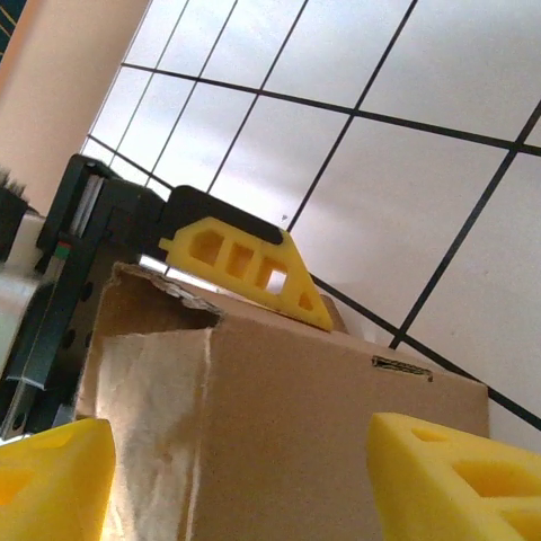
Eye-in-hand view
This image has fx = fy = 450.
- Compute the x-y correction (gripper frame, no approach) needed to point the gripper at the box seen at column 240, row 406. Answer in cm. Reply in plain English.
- 0.0 centimeters to the right and 0.6 centimeters up, roughly.
